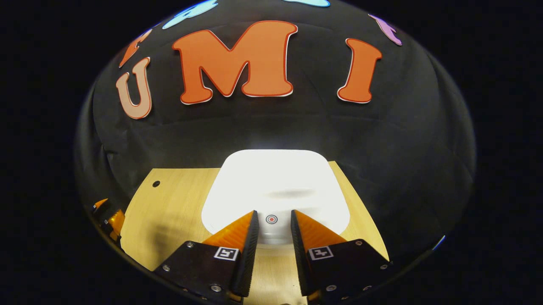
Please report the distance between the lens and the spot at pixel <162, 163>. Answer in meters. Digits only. 0.600
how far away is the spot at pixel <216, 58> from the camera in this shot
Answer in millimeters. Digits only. 255
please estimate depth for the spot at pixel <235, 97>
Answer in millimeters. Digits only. 369
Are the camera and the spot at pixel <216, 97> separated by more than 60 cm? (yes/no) No
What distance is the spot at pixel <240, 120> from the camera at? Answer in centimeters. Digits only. 44.1
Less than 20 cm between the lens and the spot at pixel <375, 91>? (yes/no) No
